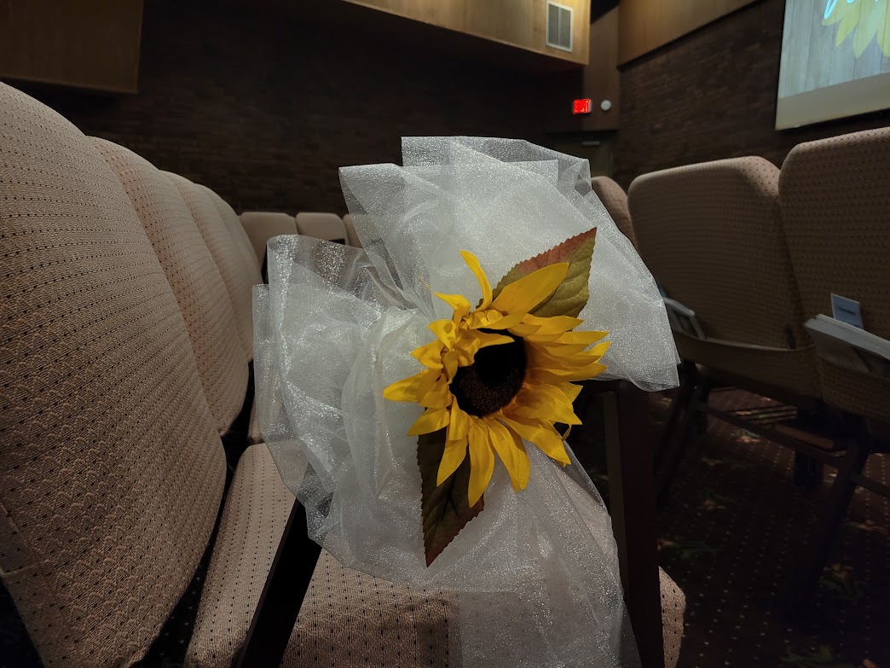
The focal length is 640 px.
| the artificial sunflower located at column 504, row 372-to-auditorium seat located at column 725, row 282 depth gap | 80.5 centimeters |
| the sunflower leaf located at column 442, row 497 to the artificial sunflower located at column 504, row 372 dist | 9.9 centimeters |
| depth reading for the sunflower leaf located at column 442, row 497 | 45.3 centimeters |
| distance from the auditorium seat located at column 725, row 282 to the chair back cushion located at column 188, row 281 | 98.9 centimeters |
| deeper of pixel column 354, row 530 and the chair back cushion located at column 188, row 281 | the chair back cushion located at column 188, row 281 |
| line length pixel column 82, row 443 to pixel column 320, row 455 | 18.3 centimeters |
